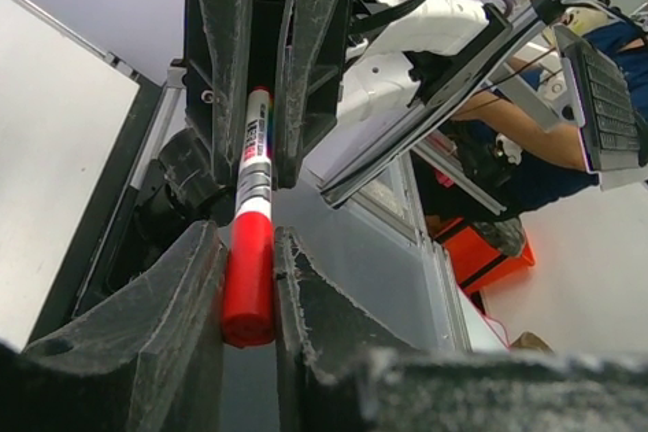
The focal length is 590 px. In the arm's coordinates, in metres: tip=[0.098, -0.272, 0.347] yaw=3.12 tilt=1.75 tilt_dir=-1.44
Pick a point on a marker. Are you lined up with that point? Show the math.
Marker: at (247, 291)
Going straight down, the gripper lands at: (246, 235)
Error right in the picture ≈ -0.004 m
Error up in the picture ≈ -0.025 m
Picture right, in the arm's axes = (cos(yaw), sin(yaw)) = (cos(3.12), sin(3.12)) = (-1.000, 0.022)
Picture up, in the arm's axes = (-sin(yaw), cos(yaw)) = (-0.022, -1.000)
Move = error right × picture right + error up × picture up = -0.004 × (-1.000, 0.022) + (-0.025) × (-0.022, -1.000) = (0.005, 0.025) m
New position = tip + move = (0.098, -0.272) + (0.005, 0.025) = (0.103, -0.247) m
Distance to move = √(0.005² + 0.025²) = 0.025 m
Lined up (within 0.02 m)? 0.025 ≥ 0.02, so no
